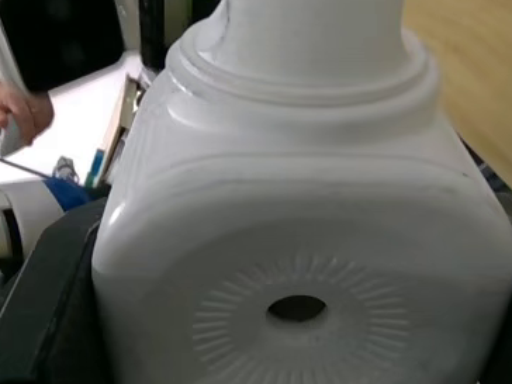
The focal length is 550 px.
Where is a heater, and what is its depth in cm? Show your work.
Location: (300, 248)
Edges: (98, 228), (437, 93)
Apparent size = sqrt((437 - 98)^2 + (228 - 93)^2) = 365 px
True size: about 4.7 cm
Distance = focal length * true size / apparent size = 550 * 4.7 / 365 = 7.1 cm
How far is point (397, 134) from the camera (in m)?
0.069
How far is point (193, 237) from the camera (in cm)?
6.5
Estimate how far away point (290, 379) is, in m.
0.081
